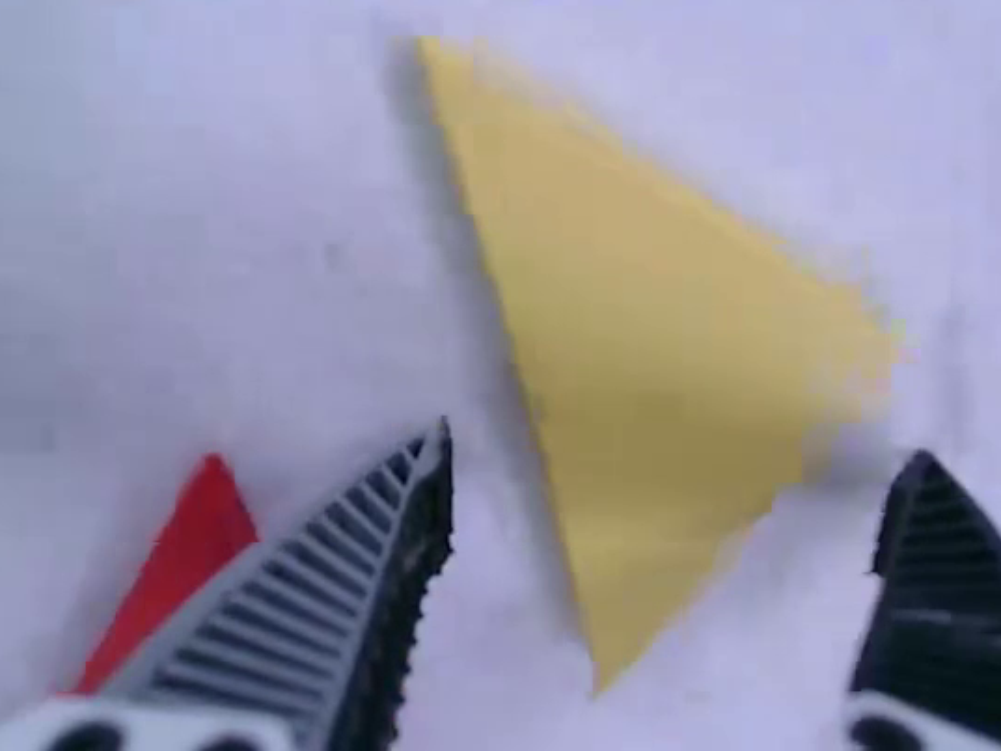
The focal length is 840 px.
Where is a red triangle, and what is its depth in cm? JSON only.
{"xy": [207, 532], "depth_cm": 12.2}
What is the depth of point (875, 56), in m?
0.10
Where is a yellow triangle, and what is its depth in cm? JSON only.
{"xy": [686, 360], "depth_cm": 11.3}
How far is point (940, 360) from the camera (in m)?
0.11
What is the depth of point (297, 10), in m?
0.10
